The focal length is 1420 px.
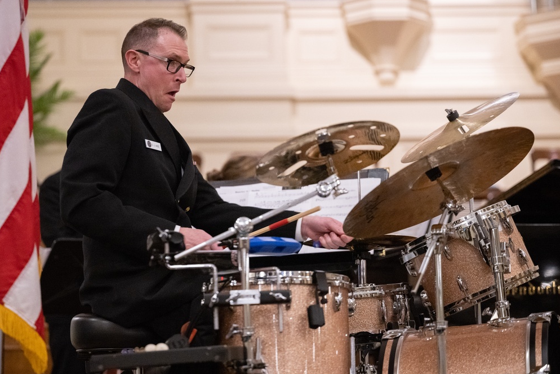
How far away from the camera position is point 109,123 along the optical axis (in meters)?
5.16

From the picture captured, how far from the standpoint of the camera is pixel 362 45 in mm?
13141

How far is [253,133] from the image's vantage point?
41.1 feet

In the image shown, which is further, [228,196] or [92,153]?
[228,196]

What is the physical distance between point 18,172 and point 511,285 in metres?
2.92

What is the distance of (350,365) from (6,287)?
2.60 metres

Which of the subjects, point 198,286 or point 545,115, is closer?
point 198,286

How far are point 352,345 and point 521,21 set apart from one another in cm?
802

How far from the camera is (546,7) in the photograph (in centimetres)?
1278

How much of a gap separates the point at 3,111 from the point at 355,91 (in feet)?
19.4

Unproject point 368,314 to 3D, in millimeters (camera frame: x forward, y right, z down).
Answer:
(6000, 373, 538)

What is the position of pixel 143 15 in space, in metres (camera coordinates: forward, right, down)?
(12.97, -1.24, -1.57)

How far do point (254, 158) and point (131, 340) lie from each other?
4.25 metres

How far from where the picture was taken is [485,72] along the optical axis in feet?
43.2

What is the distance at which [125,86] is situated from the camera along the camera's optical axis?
18.8 feet

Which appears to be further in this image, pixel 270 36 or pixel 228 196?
pixel 270 36

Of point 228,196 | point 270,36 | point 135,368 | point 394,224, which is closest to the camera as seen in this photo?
point 135,368

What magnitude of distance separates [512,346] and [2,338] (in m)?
4.67

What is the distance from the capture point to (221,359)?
4105 millimetres

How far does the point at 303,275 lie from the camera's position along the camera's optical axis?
4.69m

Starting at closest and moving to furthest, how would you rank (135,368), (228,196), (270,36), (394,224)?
(135,368) → (394,224) → (228,196) → (270,36)

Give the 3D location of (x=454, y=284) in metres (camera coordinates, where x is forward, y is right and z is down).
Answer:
(5.77, 0.71, 0.39)

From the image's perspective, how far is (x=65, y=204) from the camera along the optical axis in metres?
4.86
